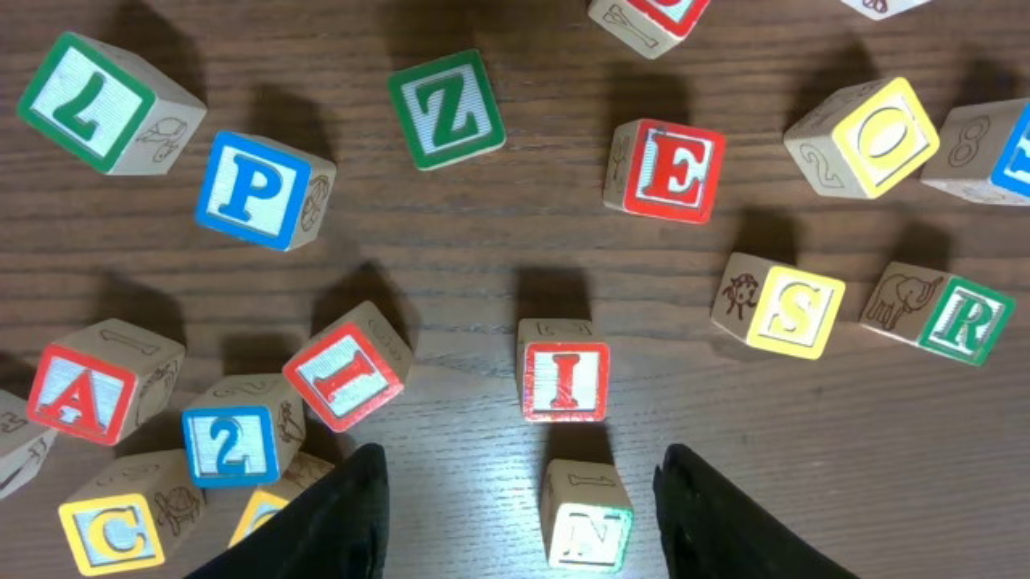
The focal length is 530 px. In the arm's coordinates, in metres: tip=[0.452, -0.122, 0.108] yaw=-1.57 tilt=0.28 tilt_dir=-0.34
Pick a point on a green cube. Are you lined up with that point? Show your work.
Green cube: pixel (441, 94)
Spot straight below the gripper: (488, 321)
Gap right in the picture ≈ -0.016 m
Gap up in the picture ≈ 0.080 m
Picture right, in the arm's axes = (cos(yaw), sin(yaw)) = (cos(-1.57), sin(-1.57)) = (0.001, -1.000)
Picture up, in the arm's axes = (-sin(yaw), cos(yaw)) = (1.000, 0.001)
Move = gap right * picture right + gap up * picture up = -0.016 * (0.001, -1.000) + 0.080 * (1.000, 0.001) = (0.080, 0.016) m
New position = tip + move = (0.452, -0.122) + (0.080, 0.016) = (0.532, -0.106) m
Length of the move = sqrt(0.080^2 + 0.016^2) = 0.082 m
Lined up (within 0.02 m)? 0.082 >= 0.02, so no
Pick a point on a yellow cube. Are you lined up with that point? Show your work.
Yellow cube: pixel (781, 299)
Spot straight below the gripper: (488, 321)
Gap right in the picture ≈ 0.101 m
Gap up in the picture ≈ 0.015 m
Picture right, in the arm's axes = (cos(yaw), sin(yaw)) = (cos(-1.57), sin(-1.57)) = (0.001, -1.000)
Picture up, in the arm's axes = (-sin(yaw), cos(yaw)) = (1.000, 0.001)
Move = gap right * picture right + gap up * picture up = 0.101 * (0.001, -1.000) + 0.015 * (1.000, 0.001) = (0.015, -0.101) m
New position = tip + move = (0.452, -0.122) + (0.015, -0.101) = (0.467, -0.223) m
Length of the move = sqrt(0.015^2 + (-0.101)^2) = 0.102 m
Lined up (within 0.02 m)? 0.102 >= 0.02, so no
